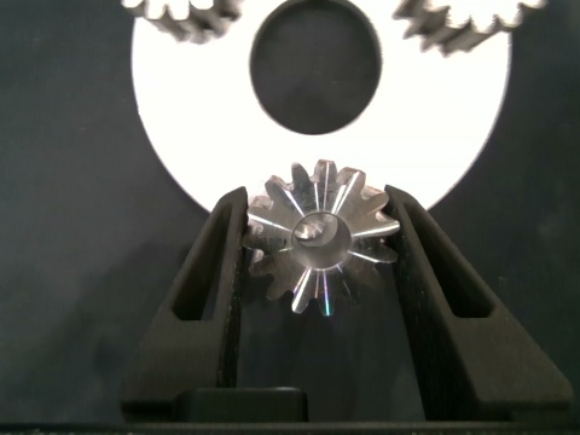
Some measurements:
From the viewpoint of this photo, pixel (514, 180) is 154 mm away.
In camera coordinates, pixel (417, 106) has a depth of 144 mm.
From the lens, pixel (483, 71) is about 142 mm away.
Seen from the camera, of pixel (315, 208) and pixel (294, 75) the further one is pixel (294, 75).
